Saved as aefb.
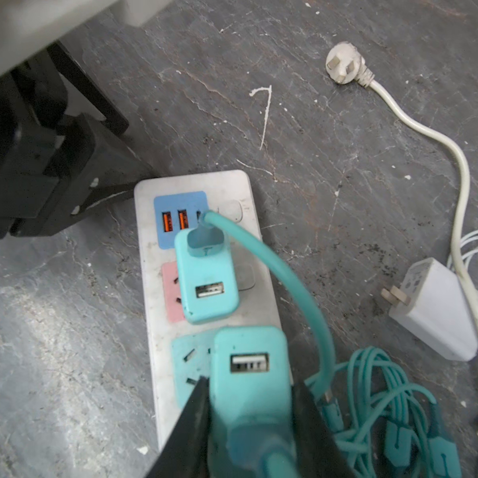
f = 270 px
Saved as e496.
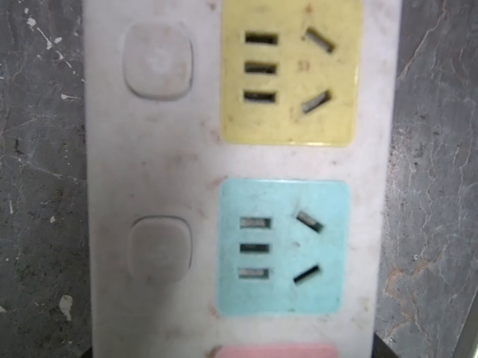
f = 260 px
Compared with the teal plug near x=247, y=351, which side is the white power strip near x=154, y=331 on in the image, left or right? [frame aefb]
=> Left.
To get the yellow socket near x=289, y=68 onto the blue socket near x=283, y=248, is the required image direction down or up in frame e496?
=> Down.
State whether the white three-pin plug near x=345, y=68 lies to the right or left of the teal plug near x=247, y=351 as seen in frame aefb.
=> Right.
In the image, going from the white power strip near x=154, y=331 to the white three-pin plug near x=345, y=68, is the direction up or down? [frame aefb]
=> Up.
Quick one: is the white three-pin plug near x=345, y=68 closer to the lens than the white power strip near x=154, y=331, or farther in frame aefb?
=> Farther.
